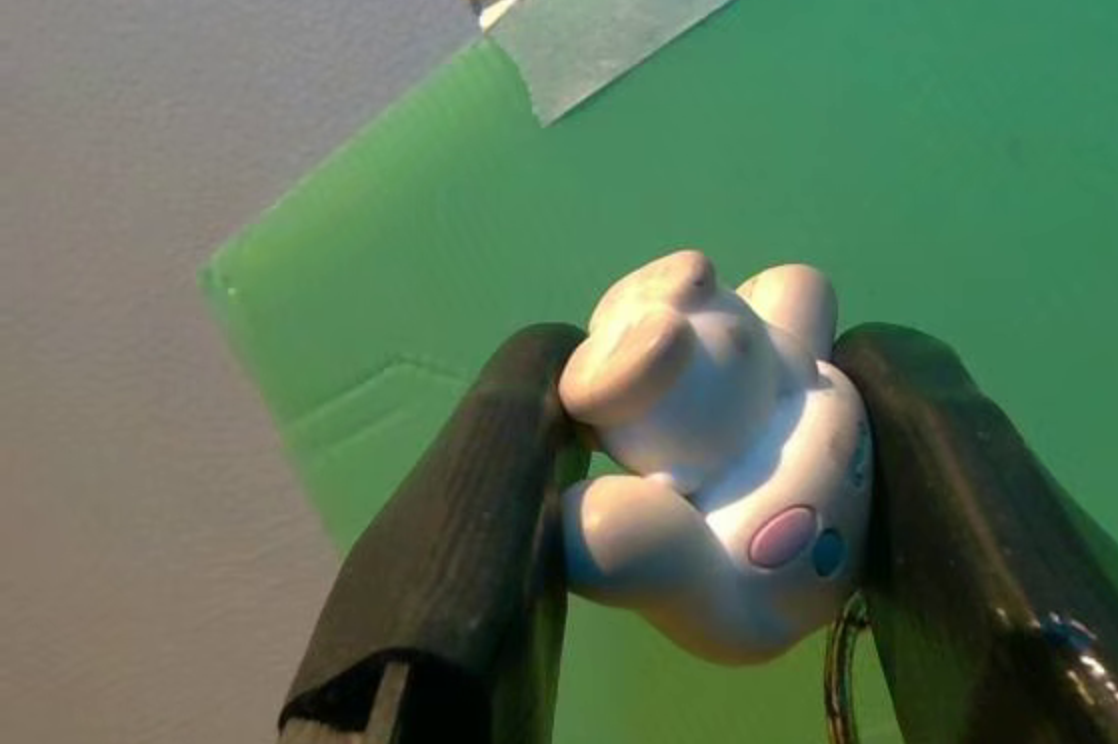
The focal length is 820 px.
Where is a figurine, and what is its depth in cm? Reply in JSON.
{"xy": [717, 469], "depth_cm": 7.6}
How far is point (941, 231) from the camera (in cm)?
11.4
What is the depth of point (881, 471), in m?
0.08
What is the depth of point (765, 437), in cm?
7.8
